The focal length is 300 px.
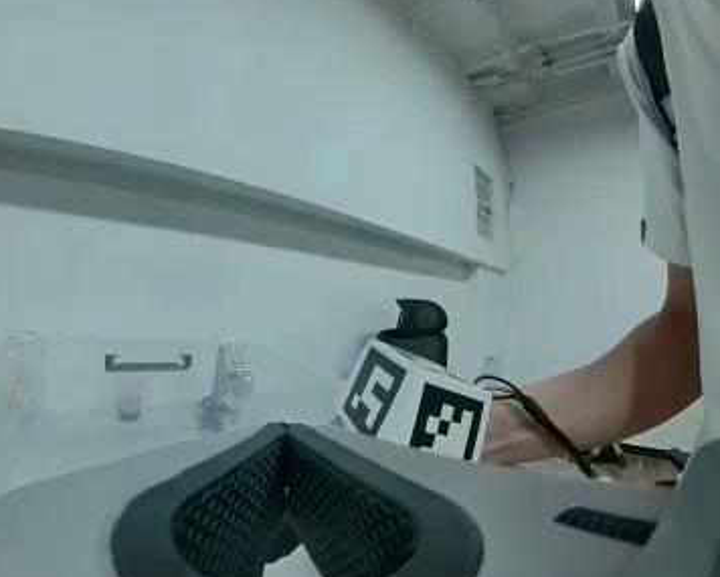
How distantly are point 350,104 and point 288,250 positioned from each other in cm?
67.6

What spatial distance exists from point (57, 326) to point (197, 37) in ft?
3.158

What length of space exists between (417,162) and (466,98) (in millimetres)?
1064

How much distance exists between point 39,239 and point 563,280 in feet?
9.971

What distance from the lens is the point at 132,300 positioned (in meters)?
0.725

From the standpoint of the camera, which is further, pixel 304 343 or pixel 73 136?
pixel 304 343

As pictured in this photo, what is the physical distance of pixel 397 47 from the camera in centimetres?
146.5

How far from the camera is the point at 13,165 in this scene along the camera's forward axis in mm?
439

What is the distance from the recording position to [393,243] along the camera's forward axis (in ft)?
5.302

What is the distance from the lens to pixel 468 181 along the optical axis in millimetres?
2010

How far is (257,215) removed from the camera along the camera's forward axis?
1031mm

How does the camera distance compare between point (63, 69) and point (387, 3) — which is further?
point (387, 3)

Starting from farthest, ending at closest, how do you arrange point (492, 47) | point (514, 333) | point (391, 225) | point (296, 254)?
1. point (514, 333)
2. point (492, 47)
3. point (391, 225)
4. point (296, 254)

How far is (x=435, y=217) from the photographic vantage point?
1.672 meters

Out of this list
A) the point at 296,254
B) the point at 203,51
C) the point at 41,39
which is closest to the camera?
the point at 41,39

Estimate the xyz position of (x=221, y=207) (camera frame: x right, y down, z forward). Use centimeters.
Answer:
(-45.2, -27.3, 92.4)

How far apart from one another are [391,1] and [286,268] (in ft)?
5.709

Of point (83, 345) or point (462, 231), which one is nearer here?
point (83, 345)

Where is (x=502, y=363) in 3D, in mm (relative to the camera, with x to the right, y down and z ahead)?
(1221, 626, 2591)

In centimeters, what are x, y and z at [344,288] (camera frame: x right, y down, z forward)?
(-6.5, 0.0, 136.7)

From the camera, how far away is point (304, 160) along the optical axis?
1.005 metres

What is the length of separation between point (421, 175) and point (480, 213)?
2.561 ft

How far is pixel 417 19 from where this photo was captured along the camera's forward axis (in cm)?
159.2
